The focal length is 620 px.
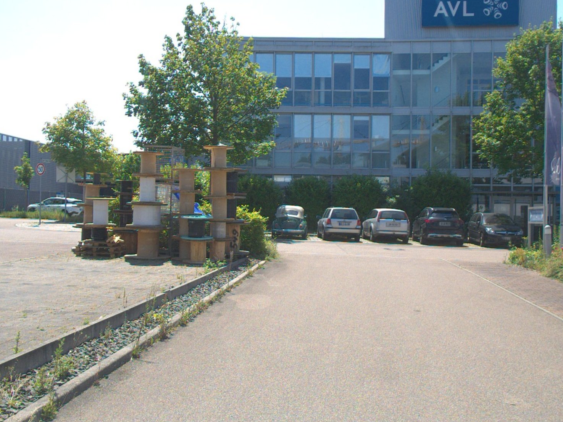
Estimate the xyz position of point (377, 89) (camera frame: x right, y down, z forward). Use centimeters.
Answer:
(591, -715, 3816)

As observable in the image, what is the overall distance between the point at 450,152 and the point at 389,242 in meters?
12.8

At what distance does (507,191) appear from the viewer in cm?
3594

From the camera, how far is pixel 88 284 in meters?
10.6

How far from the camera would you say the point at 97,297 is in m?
9.25

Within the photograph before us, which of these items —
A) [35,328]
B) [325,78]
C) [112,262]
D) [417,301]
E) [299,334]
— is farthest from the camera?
[325,78]

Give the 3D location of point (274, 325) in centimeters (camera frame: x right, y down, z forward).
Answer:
(-10, 146, 824)

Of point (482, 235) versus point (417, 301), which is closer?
point (417, 301)

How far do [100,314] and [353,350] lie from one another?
3.13 meters

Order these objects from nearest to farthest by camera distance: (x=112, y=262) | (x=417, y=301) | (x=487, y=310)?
(x=487, y=310) → (x=417, y=301) → (x=112, y=262)

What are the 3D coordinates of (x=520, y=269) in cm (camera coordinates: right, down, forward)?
(634, 147, 1656)

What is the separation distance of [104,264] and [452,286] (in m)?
7.70

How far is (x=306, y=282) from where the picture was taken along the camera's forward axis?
1285cm

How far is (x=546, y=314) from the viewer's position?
9.29 m

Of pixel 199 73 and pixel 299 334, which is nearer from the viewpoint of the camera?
pixel 299 334

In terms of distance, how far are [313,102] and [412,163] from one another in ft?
31.6

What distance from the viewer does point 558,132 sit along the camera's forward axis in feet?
60.2

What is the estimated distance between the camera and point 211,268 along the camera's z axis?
13471mm

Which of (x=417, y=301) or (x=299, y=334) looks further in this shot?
(x=417, y=301)

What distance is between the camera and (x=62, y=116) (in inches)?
1424

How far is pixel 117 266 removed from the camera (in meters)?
13.8

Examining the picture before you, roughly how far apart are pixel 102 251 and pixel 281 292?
6.62 meters

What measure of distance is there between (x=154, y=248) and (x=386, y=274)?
585 cm
